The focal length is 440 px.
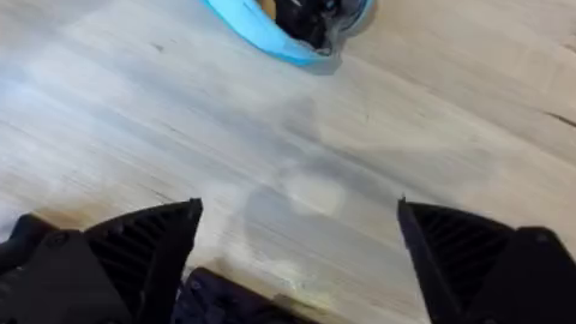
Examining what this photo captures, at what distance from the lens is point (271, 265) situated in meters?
0.42

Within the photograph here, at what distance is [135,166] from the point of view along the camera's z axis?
41.9cm

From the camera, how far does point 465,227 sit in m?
0.15

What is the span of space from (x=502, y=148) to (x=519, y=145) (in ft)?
0.05

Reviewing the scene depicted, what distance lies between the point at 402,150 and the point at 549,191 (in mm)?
143

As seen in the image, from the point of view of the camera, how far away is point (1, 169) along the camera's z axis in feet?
1.39

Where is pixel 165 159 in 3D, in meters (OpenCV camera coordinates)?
(-0.116, -0.003, 0.417)

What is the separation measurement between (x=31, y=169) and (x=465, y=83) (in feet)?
1.36

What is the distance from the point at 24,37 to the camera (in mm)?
414

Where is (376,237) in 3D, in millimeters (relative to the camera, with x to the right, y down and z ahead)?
(84, 72, 416)

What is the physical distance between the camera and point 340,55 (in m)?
0.41

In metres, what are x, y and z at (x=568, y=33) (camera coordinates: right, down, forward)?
(0.256, -0.118, 0.399)

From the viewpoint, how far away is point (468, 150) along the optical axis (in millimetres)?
408

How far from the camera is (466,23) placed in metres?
0.40

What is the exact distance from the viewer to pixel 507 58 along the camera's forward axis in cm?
40.2

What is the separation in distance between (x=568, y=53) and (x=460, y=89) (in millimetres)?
103

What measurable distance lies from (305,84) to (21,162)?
280 mm

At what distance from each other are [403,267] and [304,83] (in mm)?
198
